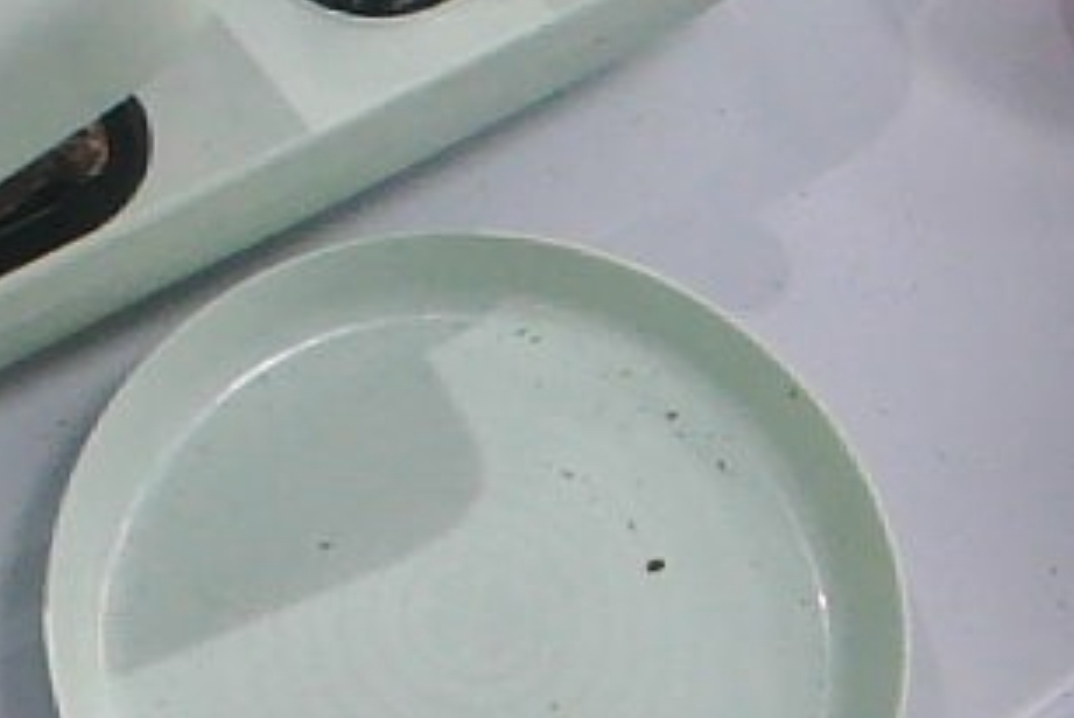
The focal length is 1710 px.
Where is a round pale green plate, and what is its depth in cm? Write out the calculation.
Location: (432, 495)
Opposite edges: (71, 483), (906, 647)
Size in the image = √((906 − 71)² + (647 − 483)²) = 851 px
Actual size ≈ 18.4 cm
Depth = focal length × actual size ÷ size in the image = 1710 × 18.4 ÷ 851 = 37.0 cm
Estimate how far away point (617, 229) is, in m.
0.440
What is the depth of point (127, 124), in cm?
36.9
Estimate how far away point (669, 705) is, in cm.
37.4
